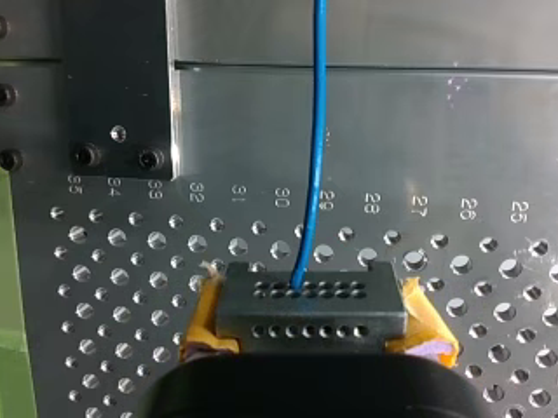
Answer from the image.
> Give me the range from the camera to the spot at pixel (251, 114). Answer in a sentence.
The image puts the spot at pixel (251, 114) at a depth of 228 mm.
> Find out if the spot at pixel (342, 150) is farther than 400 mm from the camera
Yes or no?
no
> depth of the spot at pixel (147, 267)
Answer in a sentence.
From the viewpoint of this photo, the spot at pixel (147, 267) is 256 mm away.
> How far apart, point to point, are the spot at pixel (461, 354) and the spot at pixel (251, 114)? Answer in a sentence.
As the crow flies, the spot at pixel (461, 354) to the spot at pixel (251, 114) is 142 mm.
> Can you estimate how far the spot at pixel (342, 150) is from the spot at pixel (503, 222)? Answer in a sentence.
The spot at pixel (342, 150) lies at a distance from the spot at pixel (503, 222) of about 74 mm.
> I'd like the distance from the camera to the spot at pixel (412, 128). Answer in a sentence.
From the lens, the spot at pixel (412, 128) is about 216 mm away.
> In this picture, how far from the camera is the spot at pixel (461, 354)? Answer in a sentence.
The spot at pixel (461, 354) has a depth from the camera of 233 mm.
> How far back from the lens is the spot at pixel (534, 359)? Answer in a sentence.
The spot at pixel (534, 359) has a depth from the camera of 227 mm.
